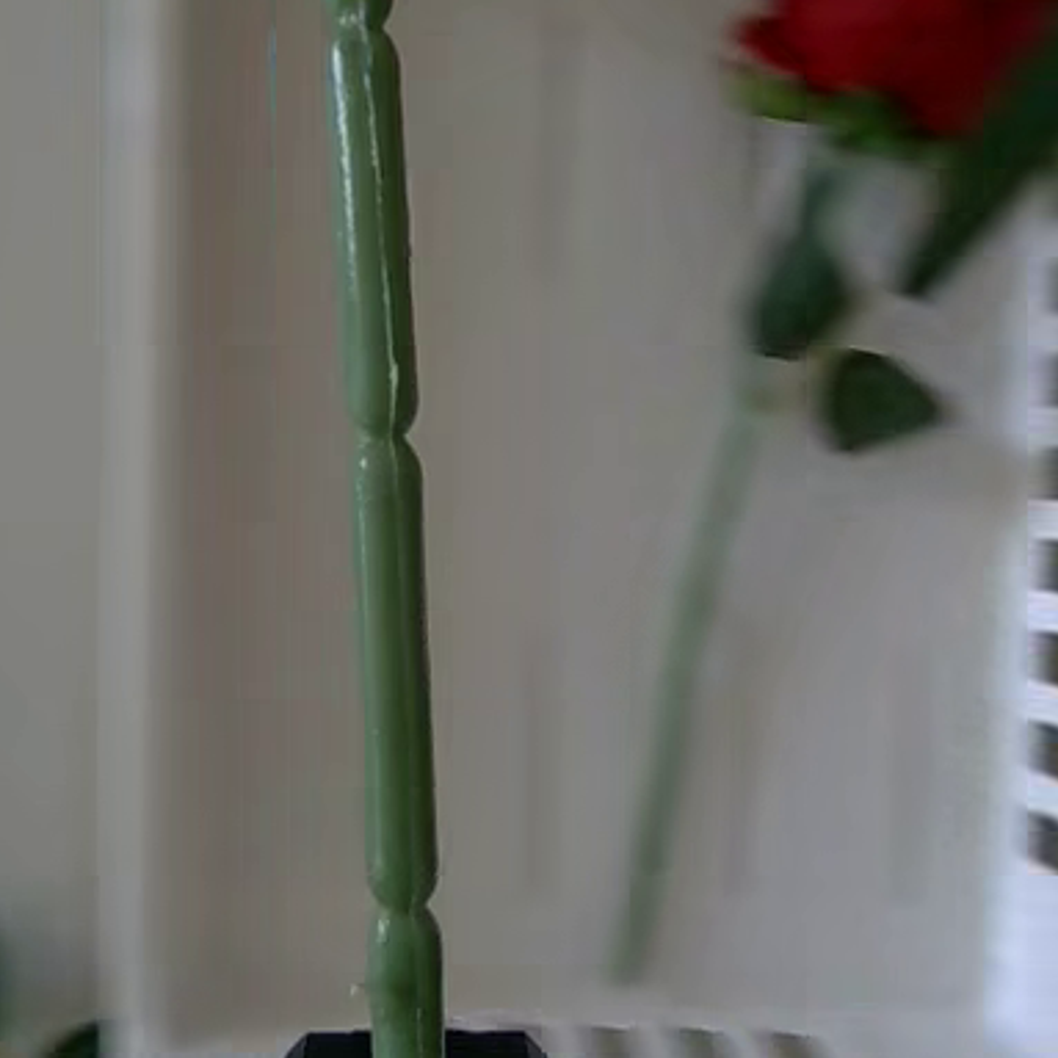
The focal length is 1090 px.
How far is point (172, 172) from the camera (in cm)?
31.8
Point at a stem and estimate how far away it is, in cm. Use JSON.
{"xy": [738, 451], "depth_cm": 31.1}
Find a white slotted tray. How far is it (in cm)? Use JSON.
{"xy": [857, 832], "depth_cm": 31.5}
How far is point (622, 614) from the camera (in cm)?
31.5
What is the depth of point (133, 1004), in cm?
29.4
